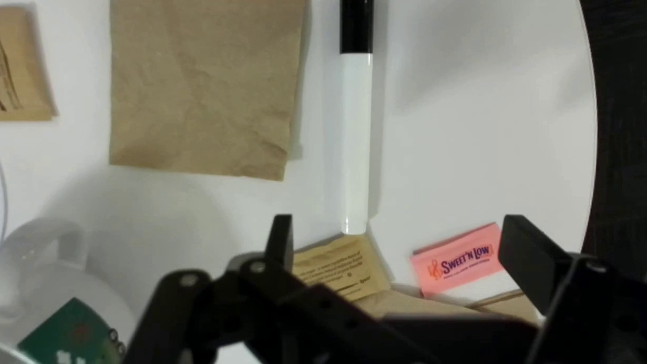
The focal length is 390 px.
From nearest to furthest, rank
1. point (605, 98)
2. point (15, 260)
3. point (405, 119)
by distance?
point (15, 260) < point (405, 119) < point (605, 98)

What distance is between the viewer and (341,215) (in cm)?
25.0

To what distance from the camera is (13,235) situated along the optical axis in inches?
7.06

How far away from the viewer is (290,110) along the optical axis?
0.749 ft

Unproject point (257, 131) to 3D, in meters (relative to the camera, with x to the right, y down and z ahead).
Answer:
(-0.039, -0.030, 0.230)

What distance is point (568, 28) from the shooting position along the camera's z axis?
0.762 ft

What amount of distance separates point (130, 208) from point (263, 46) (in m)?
0.130

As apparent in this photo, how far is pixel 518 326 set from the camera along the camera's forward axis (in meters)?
0.093

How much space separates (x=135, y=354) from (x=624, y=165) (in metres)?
1.315

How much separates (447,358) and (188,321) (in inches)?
2.33

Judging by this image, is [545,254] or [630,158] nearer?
[545,254]

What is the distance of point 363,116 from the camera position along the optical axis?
0.761 feet

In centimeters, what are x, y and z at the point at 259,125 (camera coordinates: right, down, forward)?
(-3.8, -3.3, 23.0)

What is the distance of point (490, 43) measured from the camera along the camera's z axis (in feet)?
0.753

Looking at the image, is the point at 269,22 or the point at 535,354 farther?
the point at 269,22

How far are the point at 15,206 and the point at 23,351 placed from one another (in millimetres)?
111

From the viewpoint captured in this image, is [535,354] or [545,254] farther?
[545,254]

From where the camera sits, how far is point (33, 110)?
0.725 ft

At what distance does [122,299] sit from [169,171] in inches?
3.52

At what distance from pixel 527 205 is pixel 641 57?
104.9 centimetres

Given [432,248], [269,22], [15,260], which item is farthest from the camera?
[432,248]

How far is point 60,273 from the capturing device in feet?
0.689

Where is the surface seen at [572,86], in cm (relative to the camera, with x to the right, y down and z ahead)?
(15.5, -6.0, 24.1)
